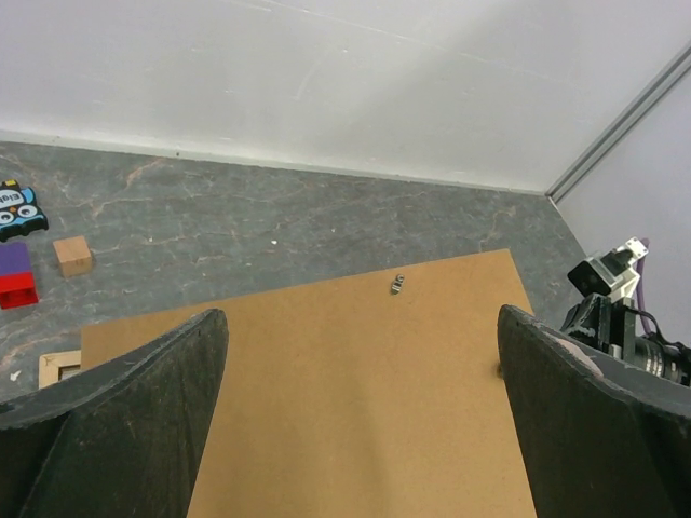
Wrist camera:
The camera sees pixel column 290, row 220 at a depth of 68.9 cm.
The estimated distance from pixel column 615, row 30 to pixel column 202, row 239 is 70.4 cm.
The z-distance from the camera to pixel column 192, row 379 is 12.0 cm.
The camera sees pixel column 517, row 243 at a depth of 85.4 cm.
